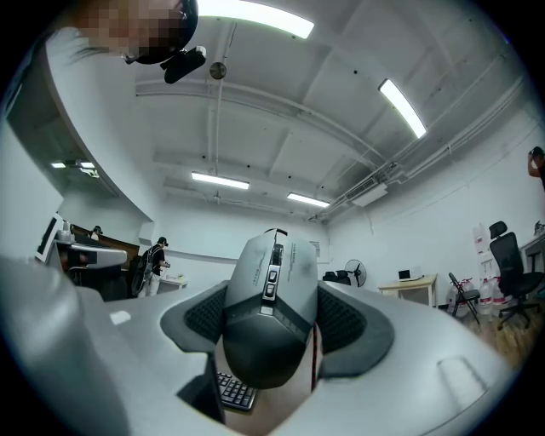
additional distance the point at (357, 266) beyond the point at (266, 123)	1.14 metres.
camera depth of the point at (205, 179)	2.47 metres.
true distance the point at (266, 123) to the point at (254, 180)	1.32 metres.
